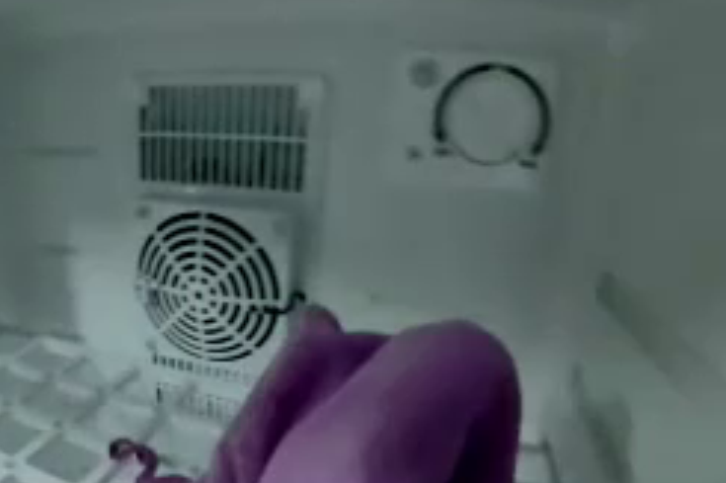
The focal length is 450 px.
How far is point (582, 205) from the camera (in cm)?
14.8
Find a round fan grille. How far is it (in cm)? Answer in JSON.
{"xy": [202, 274], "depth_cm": 20.6}
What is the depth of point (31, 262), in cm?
25.1
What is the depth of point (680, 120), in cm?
9.6
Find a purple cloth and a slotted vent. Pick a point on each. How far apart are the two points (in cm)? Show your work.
Purple cloth: at (336, 469), depth ≈ 8.3 cm
Slotted vent: at (202, 131), depth ≈ 18.7 cm
Gap across the image ≈ 11.7 cm
Depth gap = 18.7 - 8.3 = 10.4 cm
Straight-line distance = √(gap across the image² + depth gap²) = √(11.7² + 10.4²) = 15.7 cm
